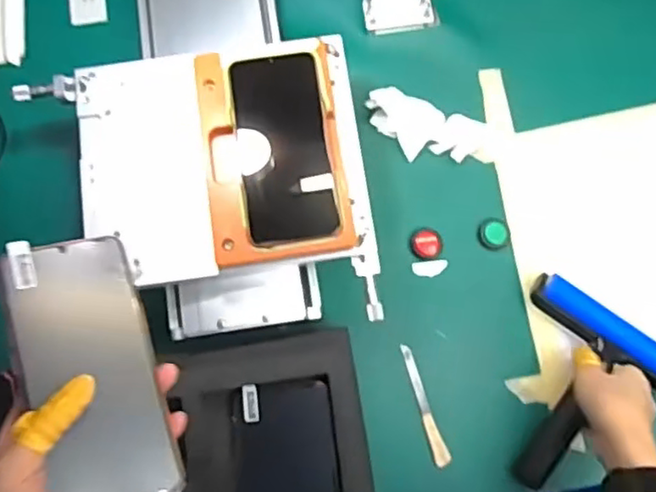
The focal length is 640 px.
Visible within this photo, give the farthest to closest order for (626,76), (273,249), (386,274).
1. (626,76)
2. (386,274)
3. (273,249)

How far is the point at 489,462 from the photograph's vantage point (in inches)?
24.24

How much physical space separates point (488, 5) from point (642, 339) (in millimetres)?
422

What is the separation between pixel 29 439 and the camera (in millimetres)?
342

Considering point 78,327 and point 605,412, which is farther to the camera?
point 605,412

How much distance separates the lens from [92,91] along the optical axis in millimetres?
548

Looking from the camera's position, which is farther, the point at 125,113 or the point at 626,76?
the point at 626,76

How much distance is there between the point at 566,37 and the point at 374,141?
310mm

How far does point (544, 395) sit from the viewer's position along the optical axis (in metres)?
0.626

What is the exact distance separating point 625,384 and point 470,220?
0.203m

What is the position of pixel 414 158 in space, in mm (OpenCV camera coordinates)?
(89, -90, 656)

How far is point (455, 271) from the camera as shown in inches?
25.47

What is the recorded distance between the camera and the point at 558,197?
663 millimetres

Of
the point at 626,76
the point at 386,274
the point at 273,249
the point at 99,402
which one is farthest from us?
the point at 626,76

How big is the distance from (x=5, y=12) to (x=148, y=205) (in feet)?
1.019

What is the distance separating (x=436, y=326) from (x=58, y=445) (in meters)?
0.381

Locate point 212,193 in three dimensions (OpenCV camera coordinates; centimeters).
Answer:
(-9.4, -4.3, 52.2)

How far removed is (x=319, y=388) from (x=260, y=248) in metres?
0.121

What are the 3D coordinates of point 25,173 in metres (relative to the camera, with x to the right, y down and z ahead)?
(-0.326, -0.079, 0.683)

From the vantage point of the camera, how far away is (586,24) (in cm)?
76.2

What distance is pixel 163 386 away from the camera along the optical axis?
398 mm

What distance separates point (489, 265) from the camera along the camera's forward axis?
2.125 ft

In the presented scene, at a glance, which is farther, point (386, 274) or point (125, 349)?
point (386, 274)
